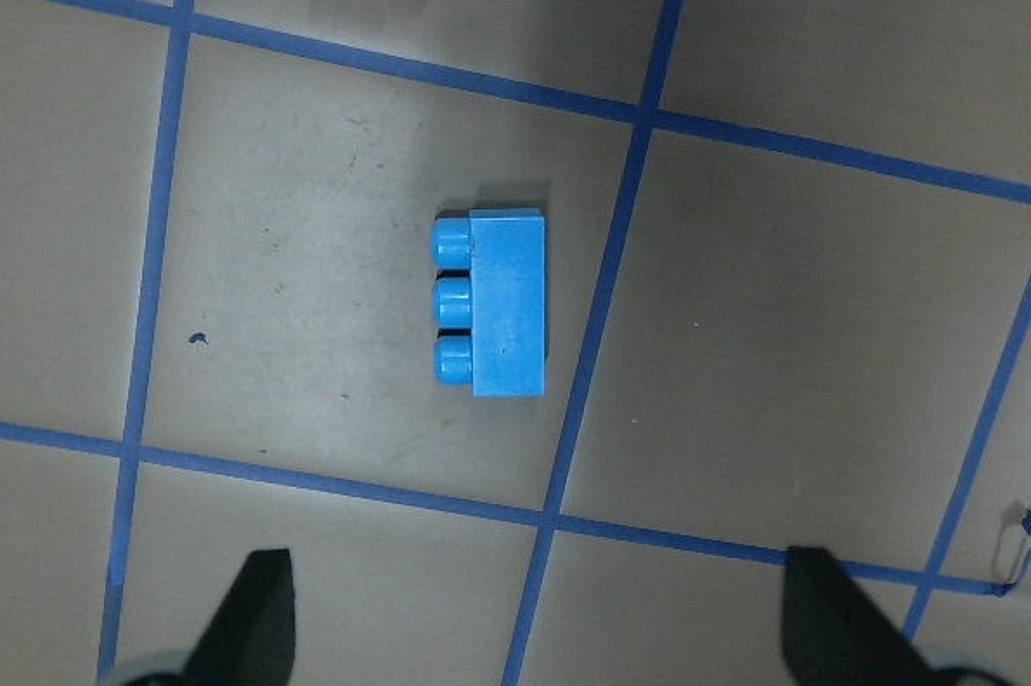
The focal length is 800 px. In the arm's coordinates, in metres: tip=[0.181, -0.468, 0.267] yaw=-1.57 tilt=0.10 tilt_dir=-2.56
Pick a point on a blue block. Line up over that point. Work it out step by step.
Blue block: at (489, 309)
Going straight down, the gripper lands at: (481, 291)
Gap right in the picture ≈ 0.004 m
Gap up in the picture ≈ -0.010 m
Picture right, in the arm's axes = (cos(yaw), sin(yaw)) = (cos(-1.57), sin(-1.57)) = (0.001, -1.000)
Picture up, in the arm's axes = (-sin(yaw), cos(yaw)) = (1.000, 0.001)
Move = gap right × picture right + gap up × picture up = 0.004 × (0.001, -1.000) + (-0.010) × (1.000, 0.001) = (-0.010, -0.004) m
New position = tip + move = (0.181, -0.468) + (-0.010, -0.004) = (0.171, -0.472) m
Length of the move = √((-0.010)² + (-0.004)²) = 0.011 m
Lined up before moving (within 0.02 m)? 0.011 < 0.02, so yes
